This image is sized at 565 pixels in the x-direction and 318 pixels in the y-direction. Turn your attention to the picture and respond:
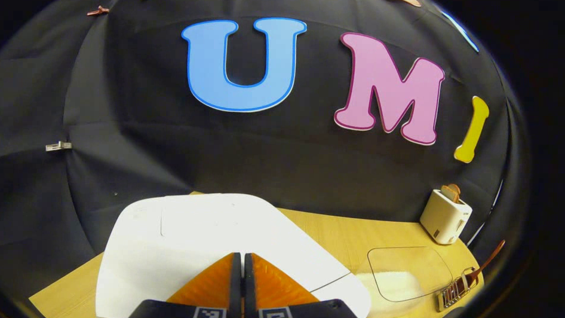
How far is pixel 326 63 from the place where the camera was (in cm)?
39.7

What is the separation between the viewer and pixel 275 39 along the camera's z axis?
374mm

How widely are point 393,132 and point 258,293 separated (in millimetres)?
522

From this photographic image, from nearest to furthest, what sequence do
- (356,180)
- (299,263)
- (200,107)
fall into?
(299,263) < (200,107) < (356,180)

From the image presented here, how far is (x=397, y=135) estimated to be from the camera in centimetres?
46.2

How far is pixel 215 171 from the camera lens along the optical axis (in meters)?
0.57

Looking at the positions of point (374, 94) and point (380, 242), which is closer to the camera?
point (374, 94)

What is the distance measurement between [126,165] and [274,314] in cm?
71.3

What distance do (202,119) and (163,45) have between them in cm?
28.9

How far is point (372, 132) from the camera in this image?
466 millimetres

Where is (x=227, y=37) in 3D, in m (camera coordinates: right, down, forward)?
(-0.112, -0.347, 0.372)

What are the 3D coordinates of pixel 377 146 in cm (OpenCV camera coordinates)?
(26.5, -4.3, 48.7)

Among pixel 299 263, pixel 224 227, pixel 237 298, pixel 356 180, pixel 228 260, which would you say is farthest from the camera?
pixel 356 180

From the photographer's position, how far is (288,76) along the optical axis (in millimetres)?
414

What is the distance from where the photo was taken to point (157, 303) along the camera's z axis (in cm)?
4.8

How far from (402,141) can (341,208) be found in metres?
0.32

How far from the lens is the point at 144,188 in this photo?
22.16 inches

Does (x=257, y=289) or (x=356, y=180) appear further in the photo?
(x=356, y=180)

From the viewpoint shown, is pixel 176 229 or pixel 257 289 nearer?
pixel 257 289

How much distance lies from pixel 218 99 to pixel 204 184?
1.093ft

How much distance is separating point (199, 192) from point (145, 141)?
0.29 m

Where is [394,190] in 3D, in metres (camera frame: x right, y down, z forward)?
(0.384, 0.106, 0.559)

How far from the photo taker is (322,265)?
160 millimetres
